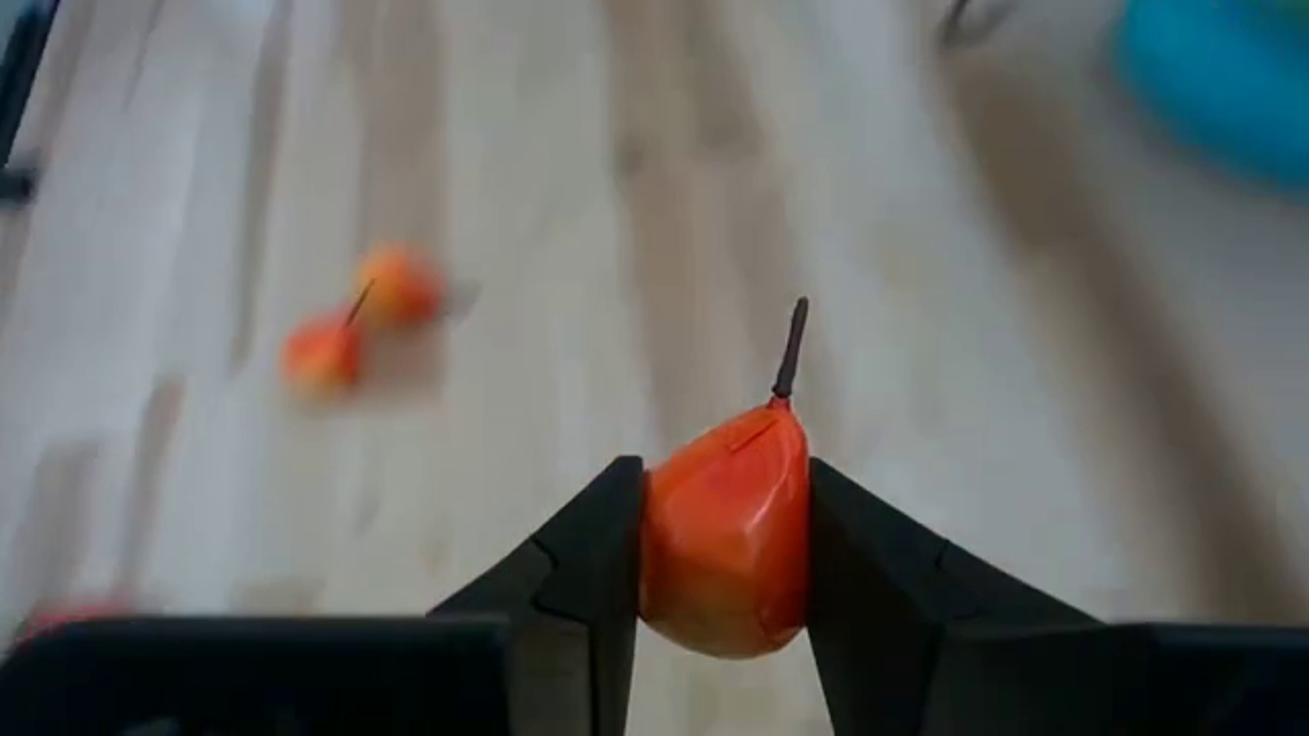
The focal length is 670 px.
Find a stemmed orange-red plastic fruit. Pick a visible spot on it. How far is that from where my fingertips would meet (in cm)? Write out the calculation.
Where the fingertips would meet: pixel (720, 485), depth ≈ 10.9 cm
Stemmed orange-red plastic fruit: pixel (729, 534), depth ≈ 8.9 cm
Ahead = object depth − fingertip depth = 8.9 − 10.9 = -2.0 cm
Right of the fingertips ≈ -0.1 cm
Down from the fingertips ≈ 0.3 cm
Straight-line distance = √(ahead² + right² + down²) = √((-2.0)² + (-0.1)² + 0.3²) = 2.0 cm
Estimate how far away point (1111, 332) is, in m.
0.297
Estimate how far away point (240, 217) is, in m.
0.334
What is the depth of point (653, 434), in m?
0.283
